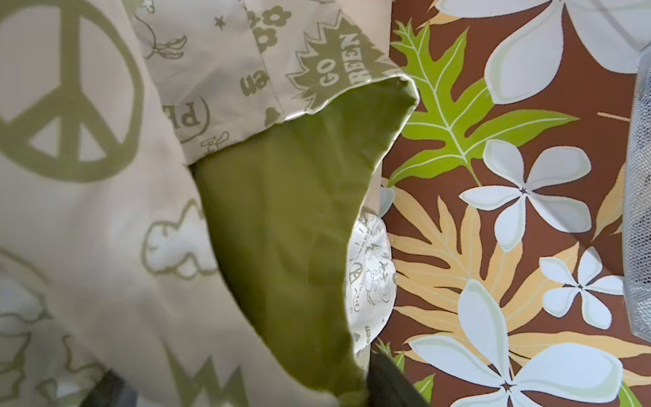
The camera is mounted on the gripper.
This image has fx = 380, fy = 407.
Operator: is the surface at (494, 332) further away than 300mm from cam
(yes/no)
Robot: Yes
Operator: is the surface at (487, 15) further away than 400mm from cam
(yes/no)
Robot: Yes
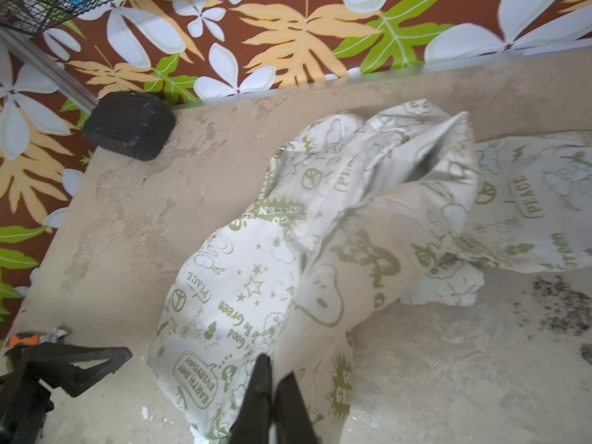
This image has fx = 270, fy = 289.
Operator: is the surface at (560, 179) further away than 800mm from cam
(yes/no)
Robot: No
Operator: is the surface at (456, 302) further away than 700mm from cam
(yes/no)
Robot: No
